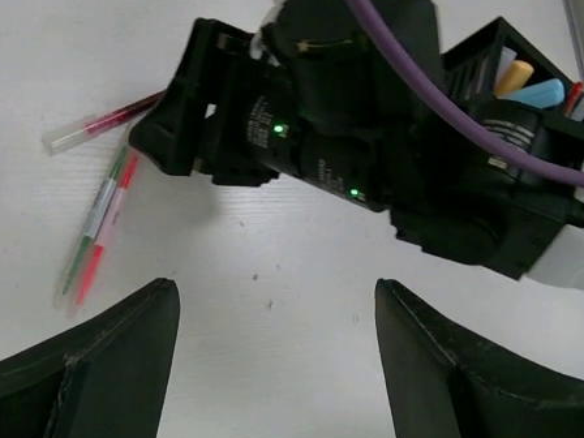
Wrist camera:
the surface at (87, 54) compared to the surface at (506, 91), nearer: the surface at (87, 54)
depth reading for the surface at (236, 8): 19 inches
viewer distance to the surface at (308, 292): 18 inches
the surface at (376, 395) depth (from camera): 18 inches
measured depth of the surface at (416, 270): 21 inches
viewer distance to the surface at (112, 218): 15 inches
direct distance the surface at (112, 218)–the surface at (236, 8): 9 inches
